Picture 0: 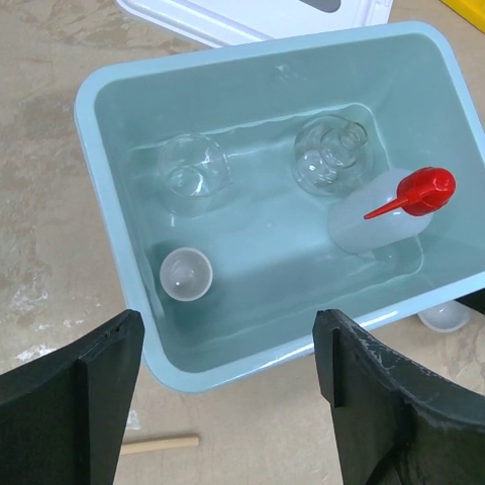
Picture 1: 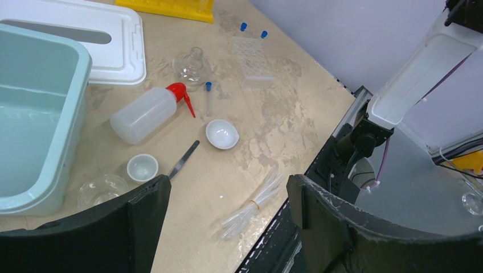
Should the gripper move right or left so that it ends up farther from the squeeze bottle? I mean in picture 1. Right.
